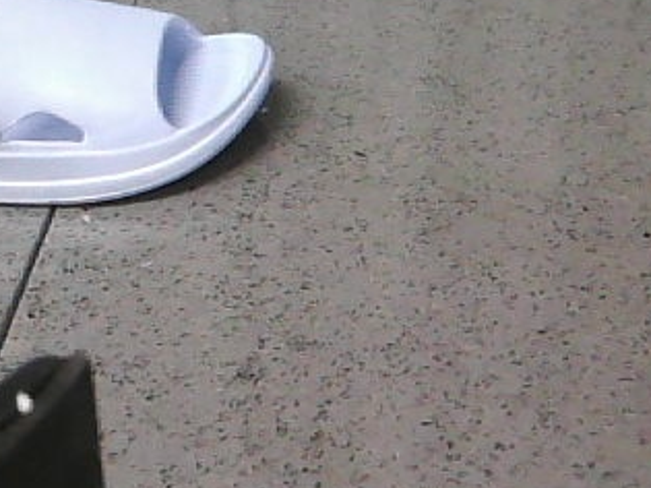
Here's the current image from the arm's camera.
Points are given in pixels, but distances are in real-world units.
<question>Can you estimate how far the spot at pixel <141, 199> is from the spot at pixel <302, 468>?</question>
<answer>~0.152m</answer>
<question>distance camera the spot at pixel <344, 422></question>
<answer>~0.331m</answer>
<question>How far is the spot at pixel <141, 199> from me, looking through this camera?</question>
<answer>~0.423m</answer>
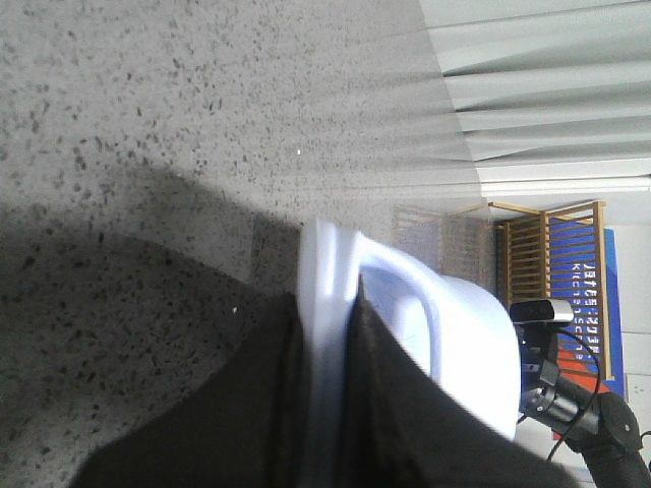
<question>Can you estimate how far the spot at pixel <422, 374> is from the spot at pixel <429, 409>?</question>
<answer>~0.012m</answer>
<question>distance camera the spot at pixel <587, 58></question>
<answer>~0.623m</answer>
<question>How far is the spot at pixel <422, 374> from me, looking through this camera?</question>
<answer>~0.085m</answer>
